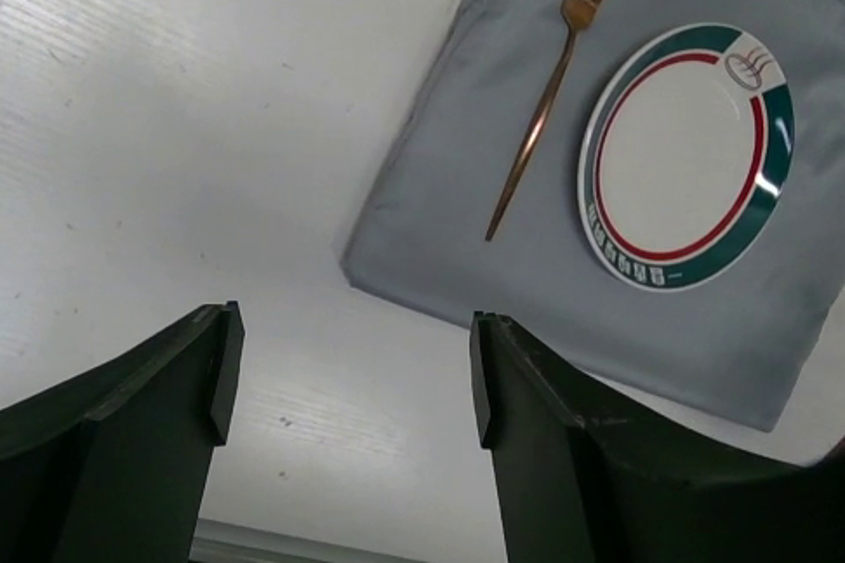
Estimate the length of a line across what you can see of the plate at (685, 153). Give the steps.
Physical size ≈ 20.4 cm
Opposite edges: (635, 285), (735, 28)
Apparent size = √((735 − 635)² + (285 − 28)²) = 276 px
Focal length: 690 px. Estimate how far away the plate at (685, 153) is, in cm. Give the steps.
Depth = focal length × physical size / apparent size = 690 × 20.4 / 276 = 51.0 cm
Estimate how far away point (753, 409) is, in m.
0.620
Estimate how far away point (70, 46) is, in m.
0.362
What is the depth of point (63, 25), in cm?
35.9
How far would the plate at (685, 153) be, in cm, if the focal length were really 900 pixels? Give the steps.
Depth = focal length × physical size / apparent size = 900 × 20.4 / 276 = 66.5 cm
